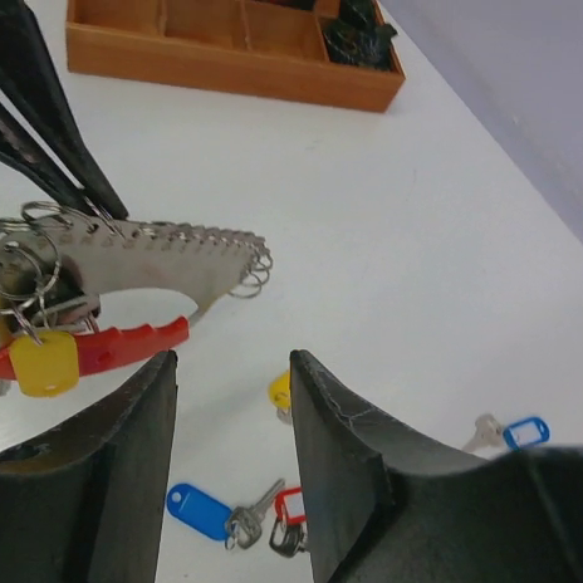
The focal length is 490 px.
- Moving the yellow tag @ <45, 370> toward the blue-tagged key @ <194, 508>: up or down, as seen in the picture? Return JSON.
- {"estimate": "down"}
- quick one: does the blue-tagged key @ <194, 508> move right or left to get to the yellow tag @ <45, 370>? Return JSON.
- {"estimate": "left"}
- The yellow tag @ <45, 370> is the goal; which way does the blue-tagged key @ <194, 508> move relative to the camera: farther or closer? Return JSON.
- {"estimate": "closer"}
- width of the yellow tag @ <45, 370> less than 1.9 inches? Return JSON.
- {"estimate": true}
